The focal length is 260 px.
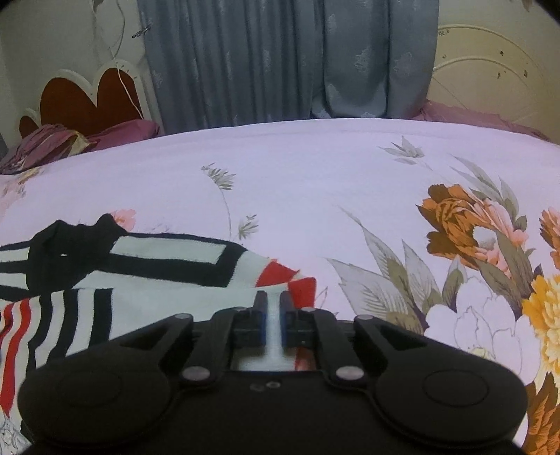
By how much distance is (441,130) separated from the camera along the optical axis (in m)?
0.32

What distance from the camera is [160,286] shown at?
16.7cm

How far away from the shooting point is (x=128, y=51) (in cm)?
101.3

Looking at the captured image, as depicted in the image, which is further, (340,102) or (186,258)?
(340,102)

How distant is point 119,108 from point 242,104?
0.78m

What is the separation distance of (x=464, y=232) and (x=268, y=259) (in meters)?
0.17

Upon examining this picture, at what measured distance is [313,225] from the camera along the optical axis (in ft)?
0.67

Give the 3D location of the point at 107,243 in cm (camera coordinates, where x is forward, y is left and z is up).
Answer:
(20.4, 15.6, -0.4)

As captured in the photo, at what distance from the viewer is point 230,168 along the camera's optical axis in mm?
276

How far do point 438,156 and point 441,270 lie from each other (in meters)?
0.18

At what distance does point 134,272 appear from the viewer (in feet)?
0.59

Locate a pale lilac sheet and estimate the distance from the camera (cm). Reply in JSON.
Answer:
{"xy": [315, 182], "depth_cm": 24.3}

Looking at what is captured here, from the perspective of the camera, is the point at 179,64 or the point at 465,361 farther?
the point at 179,64

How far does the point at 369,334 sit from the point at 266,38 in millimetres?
1345

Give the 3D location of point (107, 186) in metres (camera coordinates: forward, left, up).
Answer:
(0.284, 0.220, 0.069)

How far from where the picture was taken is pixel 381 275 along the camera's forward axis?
6.57 inches

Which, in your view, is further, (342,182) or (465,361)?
(342,182)

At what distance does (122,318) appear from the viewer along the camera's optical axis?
147 millimetres

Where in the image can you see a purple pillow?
(52, 147)
